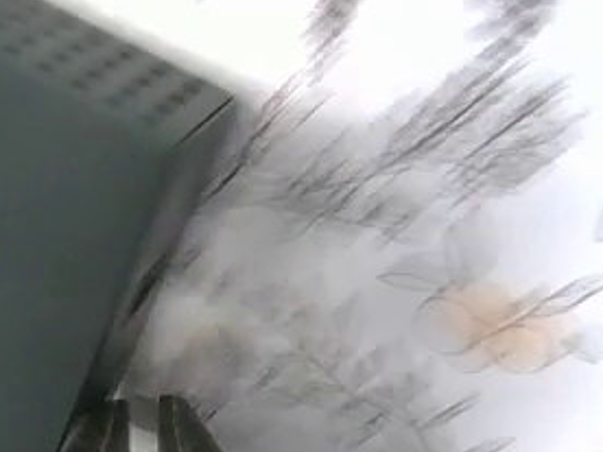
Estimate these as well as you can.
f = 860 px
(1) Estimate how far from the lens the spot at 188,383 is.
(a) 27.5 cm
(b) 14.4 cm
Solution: (b)
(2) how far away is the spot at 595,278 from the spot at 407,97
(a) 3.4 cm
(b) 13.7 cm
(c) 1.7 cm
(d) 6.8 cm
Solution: (a)
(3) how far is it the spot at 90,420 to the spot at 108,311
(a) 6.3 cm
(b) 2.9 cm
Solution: (b)
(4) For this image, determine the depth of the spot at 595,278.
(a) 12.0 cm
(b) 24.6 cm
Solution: (a)
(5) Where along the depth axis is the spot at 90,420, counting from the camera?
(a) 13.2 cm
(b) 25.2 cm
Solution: (a)
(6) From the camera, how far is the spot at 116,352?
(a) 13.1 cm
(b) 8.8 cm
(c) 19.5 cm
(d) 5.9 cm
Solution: (a)
